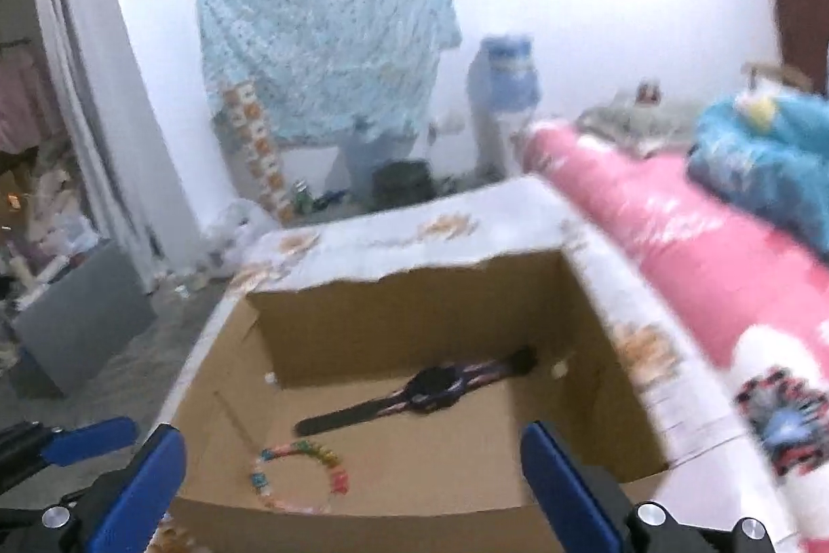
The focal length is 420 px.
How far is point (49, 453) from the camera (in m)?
0.175
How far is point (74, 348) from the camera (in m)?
1.347
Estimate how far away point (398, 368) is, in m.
0.415
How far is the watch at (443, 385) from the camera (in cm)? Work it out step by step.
Physical span ≈ 23.8 cm
Endpoints: (295, 431), (536, 357)
Apparent span = sqrt((536 - 295)^2 + (431 - 357)^2) = 252 px
Distance = focal length * physical span / apparent span = 420 * 23.8 / 252 = 39.7 cm
